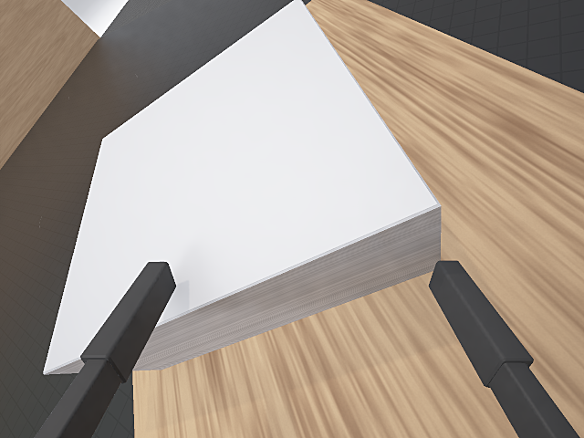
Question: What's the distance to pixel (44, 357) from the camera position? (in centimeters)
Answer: Roughly 26.6 centimeters from the viewpoint.

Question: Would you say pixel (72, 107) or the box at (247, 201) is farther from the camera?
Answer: Pixel (72, 107) sits farther back.

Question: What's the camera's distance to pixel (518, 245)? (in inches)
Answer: Somewhere near 5.2 inches.

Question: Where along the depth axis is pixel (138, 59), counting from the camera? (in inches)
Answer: It's roughly 21.5 inches from the lens.

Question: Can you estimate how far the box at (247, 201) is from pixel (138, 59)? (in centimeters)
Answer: It comes to 60.6 centimeters.

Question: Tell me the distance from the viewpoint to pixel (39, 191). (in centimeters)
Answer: It's about 47.7 centimeters away.

